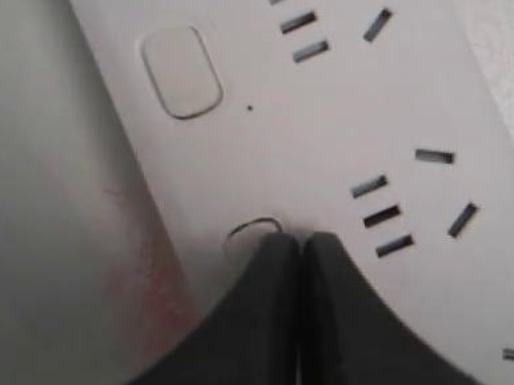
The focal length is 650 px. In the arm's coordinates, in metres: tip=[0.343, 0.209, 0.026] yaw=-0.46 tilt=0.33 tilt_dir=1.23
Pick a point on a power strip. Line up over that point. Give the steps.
Power strip: pixel (294, 79)
Spot straight below the gripper: (301, 266)
Error right in the image ~ -0.002 m
Error up in the image ~ 0.044 m
Image right, in the arm's axes = (cos(yaw), sin(yaw)) = (cos(-0.46), sin(-0.46)) = (0.896, -0.444)
Image up, in the arm's axes = (-sin(yaw), cos(yaw)) = (0.444, 0.896)
Move = error right * image right + error up * image up = -0.002 * (0.896, -0.444) + 0.044 * (0.444, 0.896) = (0.018, 0.040) m
Target = tip + move = (0.343, 0.209) + (0.018, 0.040) = (0.361, 0.249) m
Length of the move = sqrt(0.018**2 + 0.040**2) = 0.044 m
Lined up already (within 0.02 m)? 0.044 >= 0.02, so no
